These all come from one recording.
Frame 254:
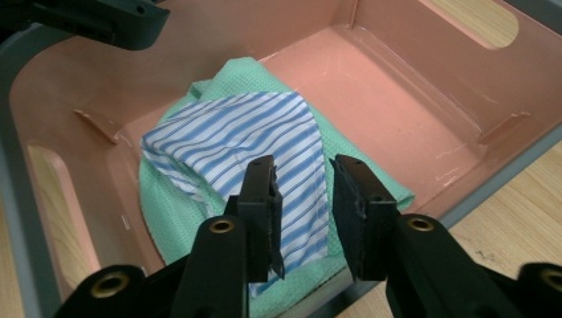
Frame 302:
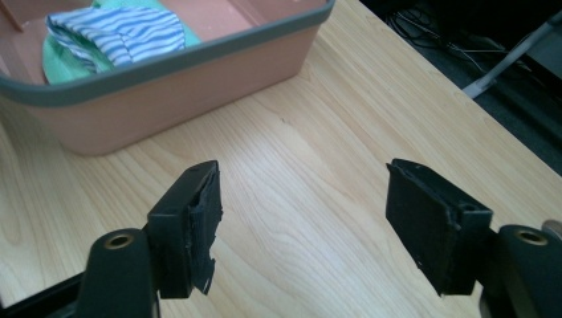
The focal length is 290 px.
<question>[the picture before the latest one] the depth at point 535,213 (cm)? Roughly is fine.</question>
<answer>The range from the camera to point 535,213 is 19 centimeters.</answer>
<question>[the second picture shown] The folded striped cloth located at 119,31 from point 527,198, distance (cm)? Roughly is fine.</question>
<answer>The estimated distance from point 527,198 to the folded striped cloth located at 119,31 is 45 centimeters.</answer>
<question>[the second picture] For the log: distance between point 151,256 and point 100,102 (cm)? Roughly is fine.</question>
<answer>Going straight from point 151,256 to point 100,102 covers 16 centimeters.</answer>
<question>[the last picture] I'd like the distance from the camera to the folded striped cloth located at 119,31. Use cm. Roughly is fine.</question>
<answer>In camera coordinates, the folded striped cloth located at 119,31 has a depth of 27 centimeters.</answer>
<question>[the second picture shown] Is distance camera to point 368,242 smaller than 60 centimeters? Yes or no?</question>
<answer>Yes</answer>
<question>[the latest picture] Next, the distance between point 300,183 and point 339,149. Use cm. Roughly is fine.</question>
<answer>distance from point 300,183 to point 339,149 is roughly 6 centimeters</answer>
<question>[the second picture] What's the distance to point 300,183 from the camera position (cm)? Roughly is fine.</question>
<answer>Along the camera's viewing axis, point 300,183 is 26 centimeters out.</answer>
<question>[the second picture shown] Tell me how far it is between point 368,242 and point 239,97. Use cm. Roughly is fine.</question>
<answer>As the crow flies, point 368,242 to point 239,97 is 18 centimeters.</answer>
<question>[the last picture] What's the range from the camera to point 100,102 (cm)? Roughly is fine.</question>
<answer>The camera depth at point 100,102 is 19 centimeters.</answer>
